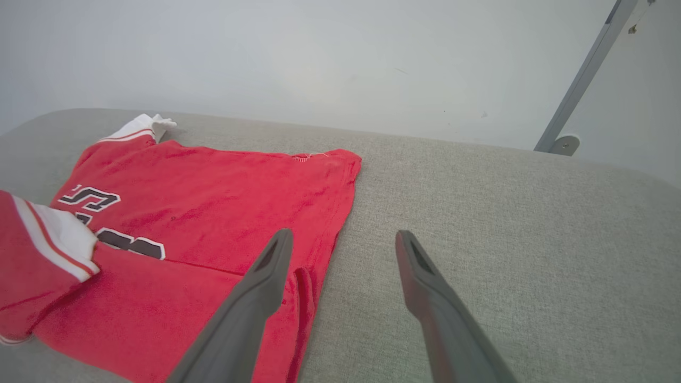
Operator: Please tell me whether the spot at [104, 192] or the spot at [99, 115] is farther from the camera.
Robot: It would be the spot at [99, 115].
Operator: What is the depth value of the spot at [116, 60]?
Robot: The depth is 21.8 in.
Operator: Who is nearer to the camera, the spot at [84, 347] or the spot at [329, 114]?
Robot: Closer: the spot at [84, 347]
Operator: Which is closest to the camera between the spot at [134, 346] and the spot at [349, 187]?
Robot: The spot at [134, 346] is the nearer one.
